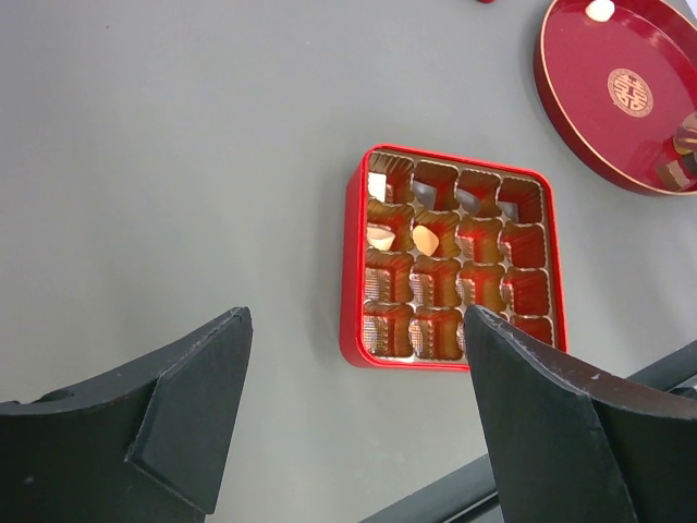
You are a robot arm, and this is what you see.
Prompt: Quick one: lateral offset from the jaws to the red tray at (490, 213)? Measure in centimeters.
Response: right: 12.7 centimetres

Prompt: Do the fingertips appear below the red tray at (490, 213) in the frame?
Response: yes

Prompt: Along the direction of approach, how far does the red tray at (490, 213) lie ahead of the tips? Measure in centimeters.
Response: around 21.6 centimetres

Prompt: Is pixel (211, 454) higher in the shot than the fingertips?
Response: no

